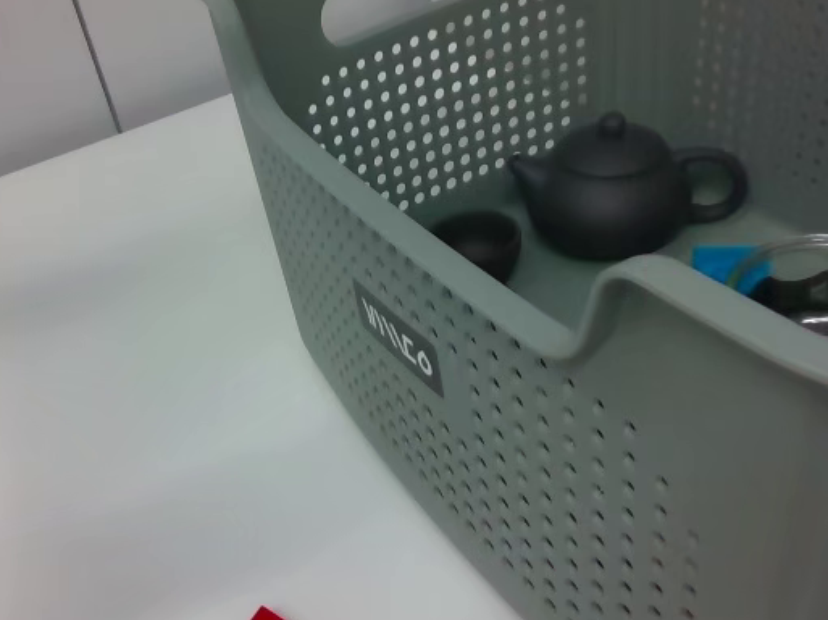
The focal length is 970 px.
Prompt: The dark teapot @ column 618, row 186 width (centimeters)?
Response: 9.3 cm.

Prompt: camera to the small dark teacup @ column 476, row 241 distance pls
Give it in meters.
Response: 0.510 m.

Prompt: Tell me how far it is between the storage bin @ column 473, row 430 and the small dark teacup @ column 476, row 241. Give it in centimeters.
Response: 22.0 cm.

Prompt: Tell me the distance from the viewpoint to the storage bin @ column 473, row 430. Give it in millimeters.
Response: 307 mm.

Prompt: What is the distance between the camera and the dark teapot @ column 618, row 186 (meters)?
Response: 0.481 m.

